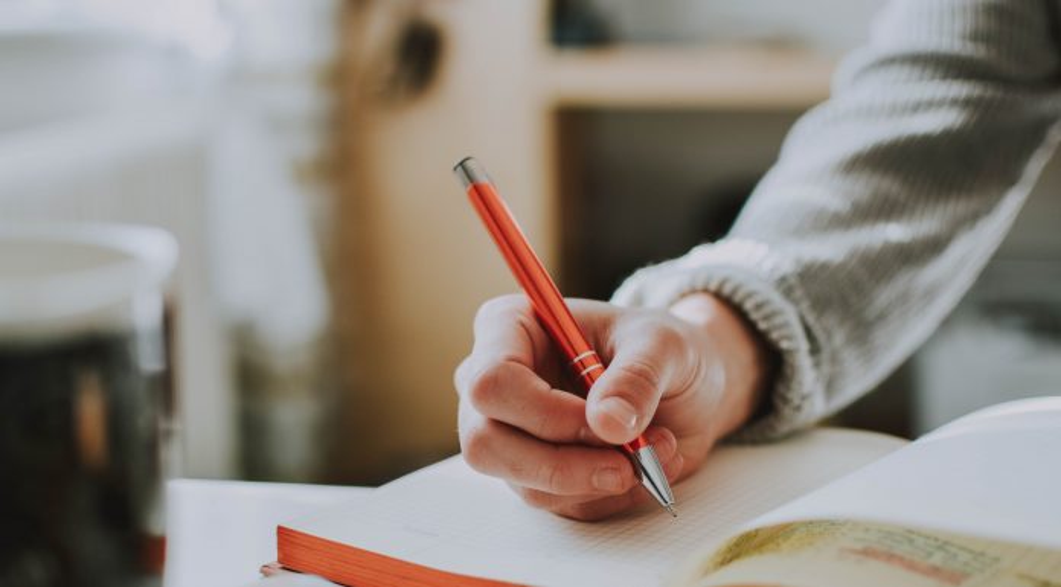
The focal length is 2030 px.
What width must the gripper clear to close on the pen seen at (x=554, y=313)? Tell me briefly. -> Roughly 1.0 cm.
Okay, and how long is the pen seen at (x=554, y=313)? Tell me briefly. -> It's about 13.0 cm long.
